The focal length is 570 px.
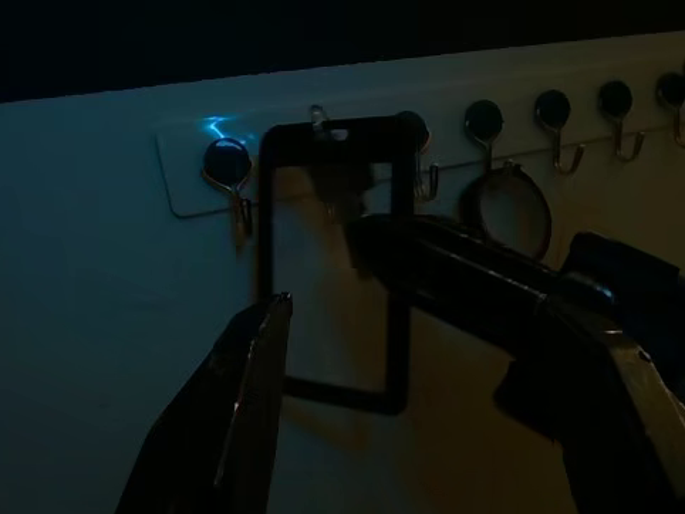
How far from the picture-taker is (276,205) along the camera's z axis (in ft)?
0.80

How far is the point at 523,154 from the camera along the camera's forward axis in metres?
0.28

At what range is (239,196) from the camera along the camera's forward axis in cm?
24.1

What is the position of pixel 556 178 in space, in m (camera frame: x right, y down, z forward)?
(0.109, -0.040, 0.283)

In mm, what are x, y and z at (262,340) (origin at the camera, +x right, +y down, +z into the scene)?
(-13, 13, 92)

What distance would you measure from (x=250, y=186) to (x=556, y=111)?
0.521 feet

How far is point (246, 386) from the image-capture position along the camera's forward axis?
8.1 cm

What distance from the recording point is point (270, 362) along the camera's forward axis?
0.09m

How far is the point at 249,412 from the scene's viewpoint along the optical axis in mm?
81

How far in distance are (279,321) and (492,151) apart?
20.0cm

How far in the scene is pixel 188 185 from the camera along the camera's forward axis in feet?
0.77

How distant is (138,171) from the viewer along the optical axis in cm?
23.1

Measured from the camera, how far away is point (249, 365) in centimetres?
8.4

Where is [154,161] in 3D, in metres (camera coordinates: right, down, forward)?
(-0.076, -0.039, 0.232)
